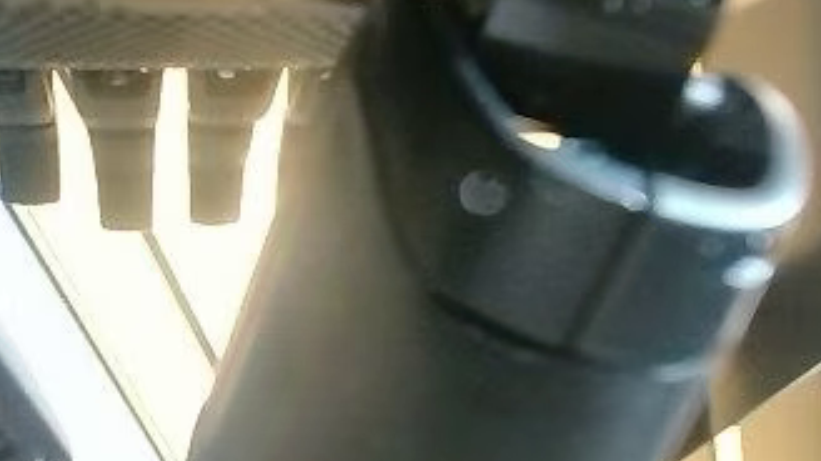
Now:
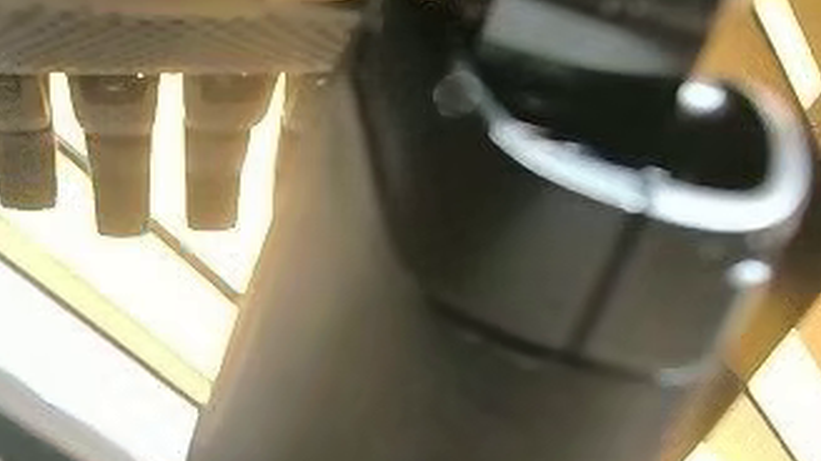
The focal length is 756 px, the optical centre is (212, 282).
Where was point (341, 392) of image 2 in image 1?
on the gripper
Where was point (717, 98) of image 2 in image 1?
on the gripper
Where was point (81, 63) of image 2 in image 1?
on the gripper
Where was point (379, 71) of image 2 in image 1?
on the gripper
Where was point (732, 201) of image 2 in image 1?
on the gripper
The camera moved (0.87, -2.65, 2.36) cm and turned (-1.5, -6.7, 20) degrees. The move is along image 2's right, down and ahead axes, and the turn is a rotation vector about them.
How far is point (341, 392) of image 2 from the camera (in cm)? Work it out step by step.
In image 1: it moves with the camera, so can't triangulate
Estimated depth ≈ 6.4 cm
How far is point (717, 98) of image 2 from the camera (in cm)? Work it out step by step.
In image 1: it moves with the camera, so can't triangulate
Estimated depth ≈ 5.5 cm
